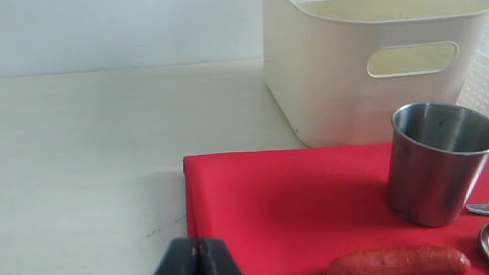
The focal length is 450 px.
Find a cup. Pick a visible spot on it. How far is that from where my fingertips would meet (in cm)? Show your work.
Where the fingertips would meet: pixel (202, 270), depth ≈ 12.0 cm
Cup: pixel (436, 162), depth ≈ 34.2 cm
Ahead = object depth - fingertip depth = 34.2 - 12.0 = 22.2 cm
Right of the fingertips ≈ 18.0 cm
Down from the fingertips ≈ -2.3 cm
Straight-line distance = √(ahead² + right² + down²) = √(22.2² + 18.0² + (-2.3)²) = 28.7 cm
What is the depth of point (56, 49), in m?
0.660
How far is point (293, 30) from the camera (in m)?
0.467
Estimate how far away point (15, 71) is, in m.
0.668
